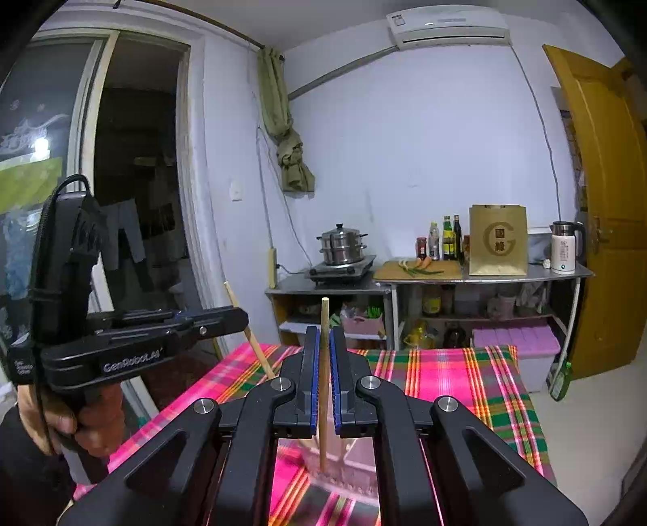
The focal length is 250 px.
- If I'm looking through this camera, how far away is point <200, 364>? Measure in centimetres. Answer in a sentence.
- The depth of point <200, 364> is 182.4 centimetres.
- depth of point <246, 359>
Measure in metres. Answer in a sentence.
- Seen from the camera, point <246, 359> lies at a depth of 0.667 metres.
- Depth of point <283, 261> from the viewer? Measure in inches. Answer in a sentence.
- The range from the camera to point <283, 261> is 62.2 inches.
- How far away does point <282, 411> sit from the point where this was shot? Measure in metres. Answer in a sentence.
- Point <282, 411> has a depth from the camera of 0.069 metres.
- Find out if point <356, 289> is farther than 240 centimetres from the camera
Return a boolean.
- false
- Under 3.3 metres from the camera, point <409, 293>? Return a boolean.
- true
